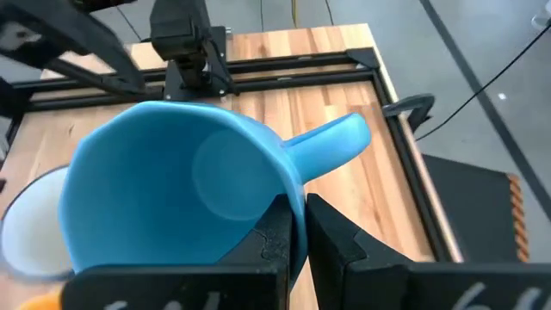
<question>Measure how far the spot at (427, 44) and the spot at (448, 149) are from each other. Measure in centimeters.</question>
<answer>89.4 cm or so.</answer>
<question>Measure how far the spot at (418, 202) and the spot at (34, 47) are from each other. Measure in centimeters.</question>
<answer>51.0 cm or so.</answer>
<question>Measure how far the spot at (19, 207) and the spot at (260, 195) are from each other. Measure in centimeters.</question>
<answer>18.4 cm or so.</answer>
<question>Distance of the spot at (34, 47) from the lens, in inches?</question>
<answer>Maybe 7.2 in.</answer>
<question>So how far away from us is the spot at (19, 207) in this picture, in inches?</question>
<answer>Around 7.9 in.</answer>
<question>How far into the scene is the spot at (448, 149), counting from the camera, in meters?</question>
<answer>1.577 m or so.</answer>
